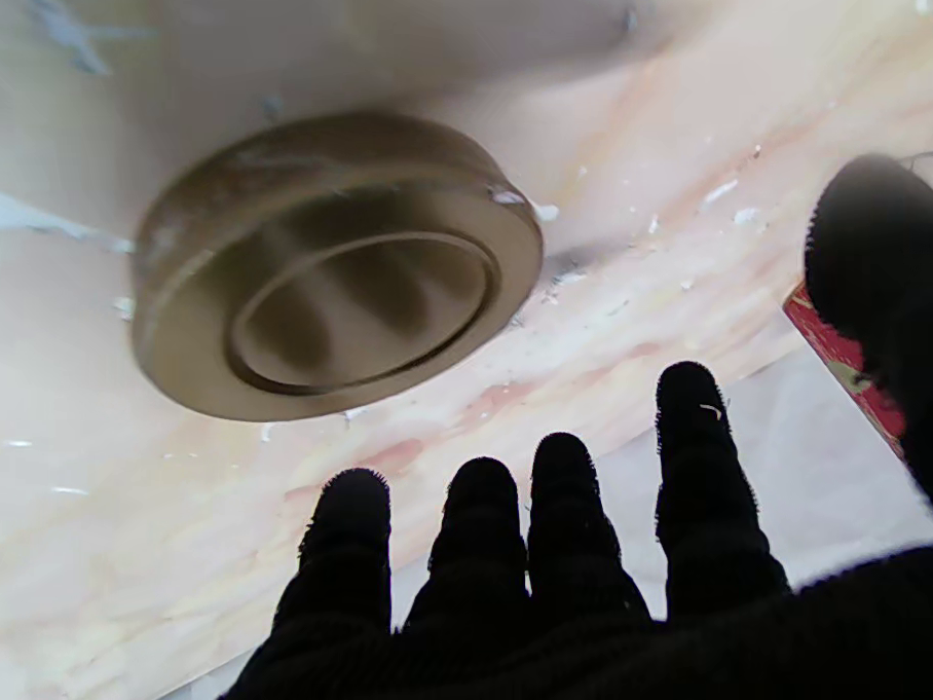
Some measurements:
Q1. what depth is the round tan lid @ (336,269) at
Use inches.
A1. 4.5 in

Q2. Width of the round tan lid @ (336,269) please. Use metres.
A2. 0.080 m

